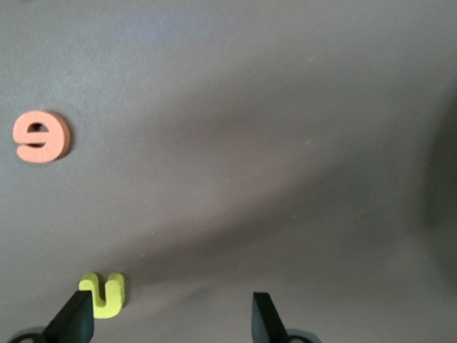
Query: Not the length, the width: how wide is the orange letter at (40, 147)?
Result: 2.7cm
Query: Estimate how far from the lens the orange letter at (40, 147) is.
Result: 17.0cm
